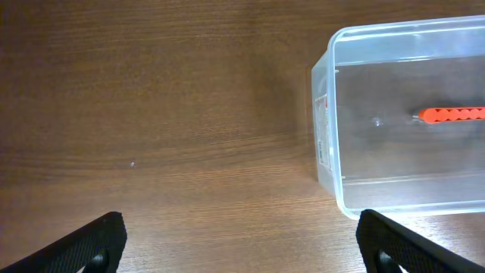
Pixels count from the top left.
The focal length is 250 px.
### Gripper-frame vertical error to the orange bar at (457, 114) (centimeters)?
3.7 down

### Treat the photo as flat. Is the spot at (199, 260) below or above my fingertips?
below

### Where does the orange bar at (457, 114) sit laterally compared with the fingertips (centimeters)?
27.0 right

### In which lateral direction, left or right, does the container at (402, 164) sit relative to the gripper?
right

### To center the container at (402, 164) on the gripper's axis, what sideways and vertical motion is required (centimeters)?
21.7 right; 10.8 down

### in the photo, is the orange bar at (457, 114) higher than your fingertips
yes

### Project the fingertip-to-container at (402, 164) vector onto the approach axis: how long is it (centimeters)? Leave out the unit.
21.3

